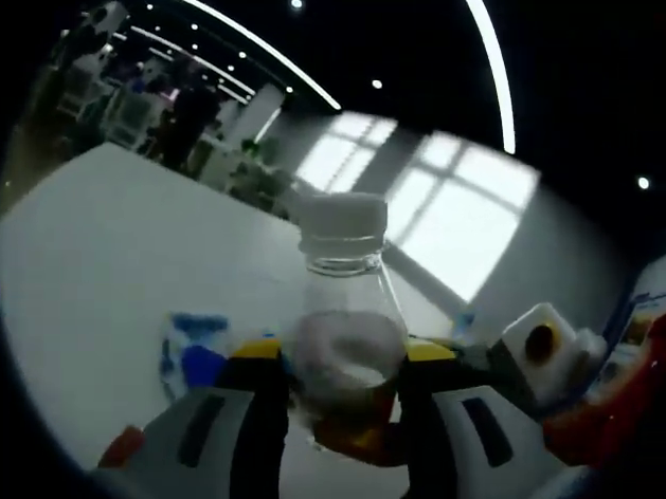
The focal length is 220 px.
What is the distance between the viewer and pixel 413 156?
2917 millimetres

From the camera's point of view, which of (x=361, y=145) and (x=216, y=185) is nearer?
(x=216, y=185)

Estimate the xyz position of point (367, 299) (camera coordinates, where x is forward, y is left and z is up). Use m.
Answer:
(0.075, -0.012, -0.017)

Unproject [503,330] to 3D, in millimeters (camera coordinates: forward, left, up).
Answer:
(1694, -1729, -845)

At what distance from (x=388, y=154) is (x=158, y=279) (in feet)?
11.460

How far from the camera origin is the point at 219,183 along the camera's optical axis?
8.935 ft

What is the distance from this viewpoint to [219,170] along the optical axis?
8.668ft

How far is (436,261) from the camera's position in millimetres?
2394

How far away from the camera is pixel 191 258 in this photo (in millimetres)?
425

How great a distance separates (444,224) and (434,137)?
1.382m

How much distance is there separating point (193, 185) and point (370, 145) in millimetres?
3336

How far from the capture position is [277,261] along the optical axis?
0.721 metres

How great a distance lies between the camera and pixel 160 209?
1.564 ft

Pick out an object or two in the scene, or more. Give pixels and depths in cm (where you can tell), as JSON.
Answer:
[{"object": "white cap", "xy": [343, 216], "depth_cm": 6.5}, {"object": "white table", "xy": [120, 260]}]

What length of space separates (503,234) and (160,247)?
2.723m

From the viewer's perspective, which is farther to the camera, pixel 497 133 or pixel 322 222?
pixel 497 133

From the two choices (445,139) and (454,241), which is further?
(445,139)

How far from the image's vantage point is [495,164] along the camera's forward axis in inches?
83.18
